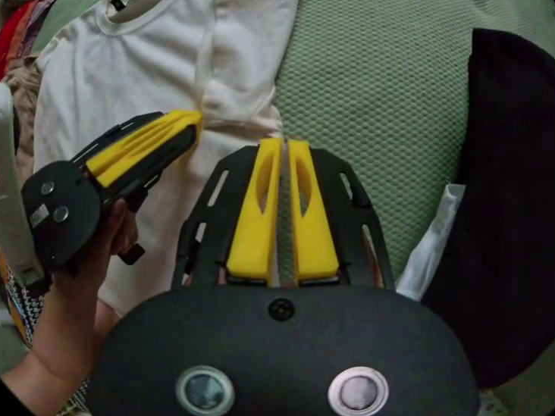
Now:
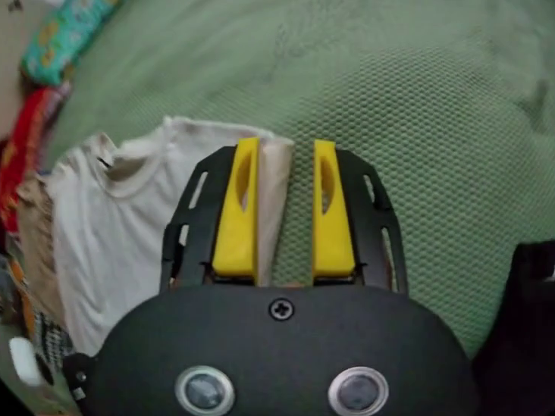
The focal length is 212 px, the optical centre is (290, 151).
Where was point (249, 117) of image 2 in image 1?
out of view
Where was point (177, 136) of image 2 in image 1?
out of view
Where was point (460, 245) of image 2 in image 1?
[423, 42]
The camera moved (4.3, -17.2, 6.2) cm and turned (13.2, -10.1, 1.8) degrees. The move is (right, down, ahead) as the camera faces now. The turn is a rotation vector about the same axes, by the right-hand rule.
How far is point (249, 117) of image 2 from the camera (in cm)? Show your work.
In image 1: out of view, so can't triangulate
Depth by eye ≈ 23.7 cm
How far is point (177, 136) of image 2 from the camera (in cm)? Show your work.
In image 1: out of view, so can't triangulate
Depth by eye ≈ 24.3 cm
